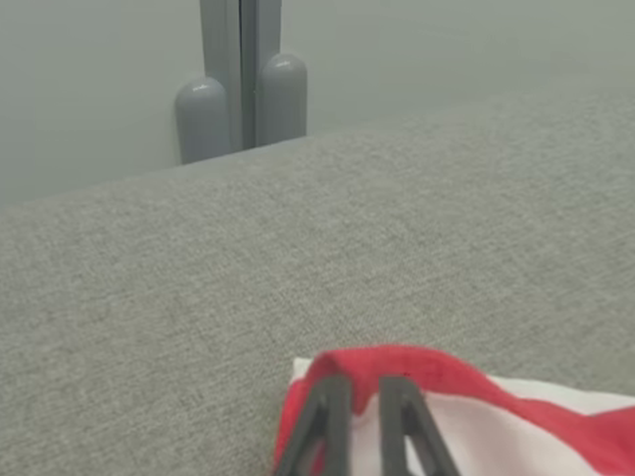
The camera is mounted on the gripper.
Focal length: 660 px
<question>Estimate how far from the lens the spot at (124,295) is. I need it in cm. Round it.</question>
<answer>17cm</answer>
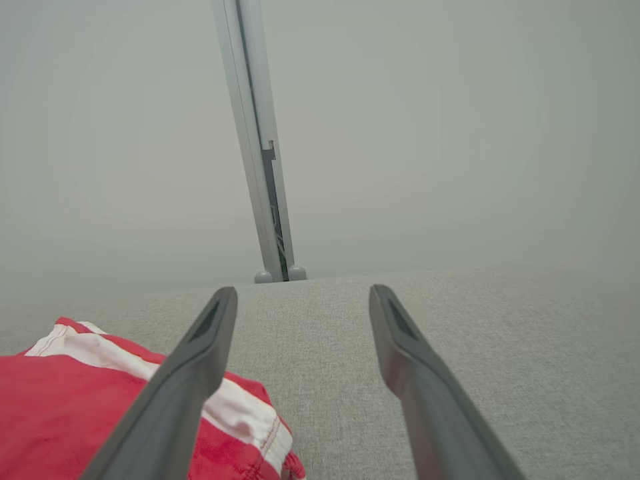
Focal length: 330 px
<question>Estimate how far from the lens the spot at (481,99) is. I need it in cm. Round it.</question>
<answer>60cm</answer>
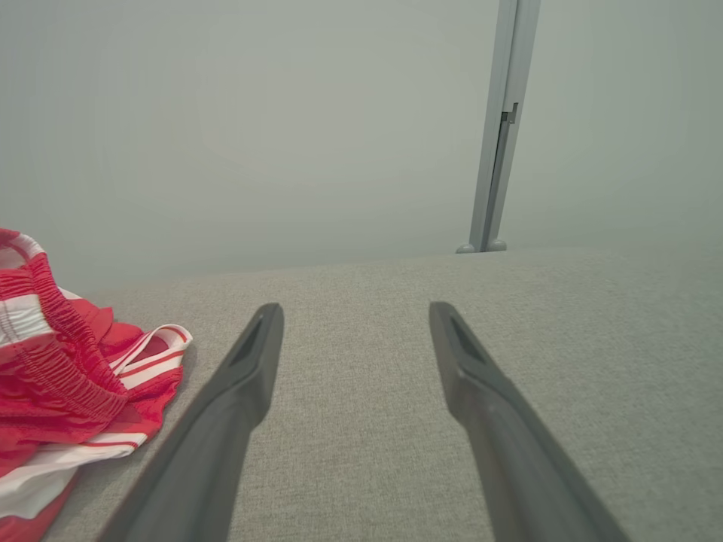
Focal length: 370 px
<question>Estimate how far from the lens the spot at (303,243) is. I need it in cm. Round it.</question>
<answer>73cm</answer>
